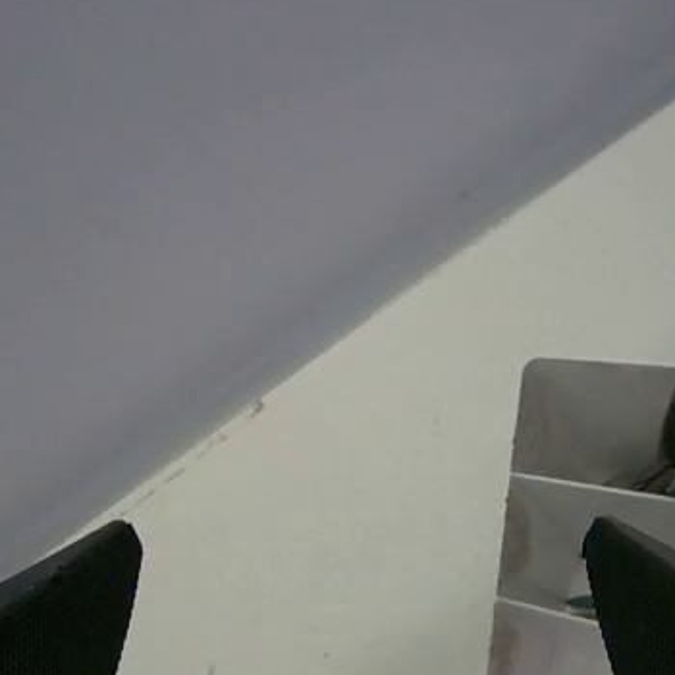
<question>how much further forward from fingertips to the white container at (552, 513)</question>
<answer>109 mm.</answer>
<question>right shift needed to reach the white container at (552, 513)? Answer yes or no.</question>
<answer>Yes.</answer>
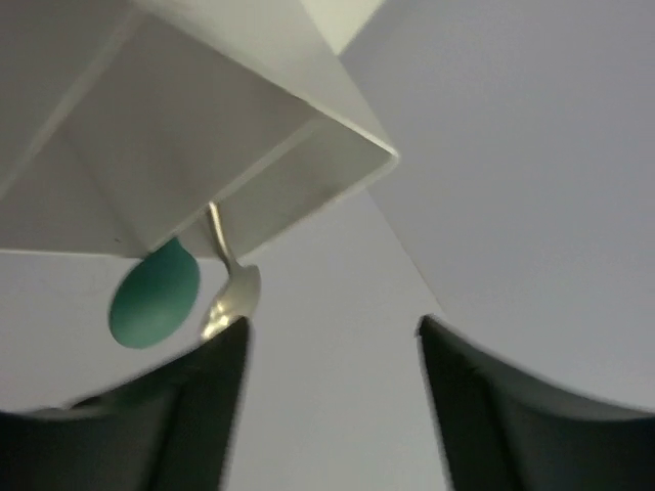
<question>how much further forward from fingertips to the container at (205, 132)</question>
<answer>30 mm.</answer>
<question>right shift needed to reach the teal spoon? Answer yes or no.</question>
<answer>No.</answer>
